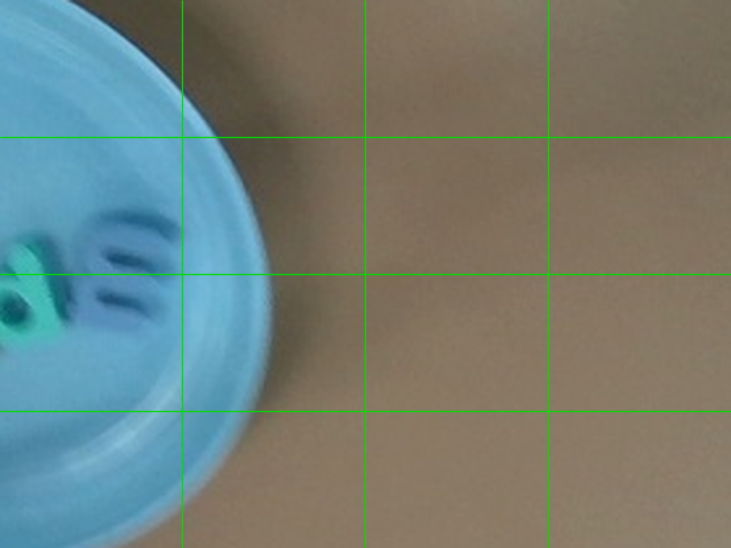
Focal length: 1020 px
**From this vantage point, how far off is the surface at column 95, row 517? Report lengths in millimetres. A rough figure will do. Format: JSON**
{"estimate_mm": 326}

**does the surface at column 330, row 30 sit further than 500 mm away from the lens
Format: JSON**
{"estimate": false}

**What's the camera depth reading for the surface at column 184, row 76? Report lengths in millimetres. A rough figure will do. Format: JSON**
{"estimate_mm": 287}

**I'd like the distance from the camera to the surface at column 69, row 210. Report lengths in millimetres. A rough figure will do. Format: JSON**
{"estimate_mm": 294}

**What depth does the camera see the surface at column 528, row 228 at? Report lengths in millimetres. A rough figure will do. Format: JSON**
{"estimate_mm": 318}

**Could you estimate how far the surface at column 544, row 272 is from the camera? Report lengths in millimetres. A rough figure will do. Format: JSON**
{"estimate_mm": 325}

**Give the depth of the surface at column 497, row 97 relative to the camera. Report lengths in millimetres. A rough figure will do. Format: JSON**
{"estimate_mm": 299}

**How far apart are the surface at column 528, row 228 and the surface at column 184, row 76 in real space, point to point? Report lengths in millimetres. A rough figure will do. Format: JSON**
{"estimate_mm": 114}

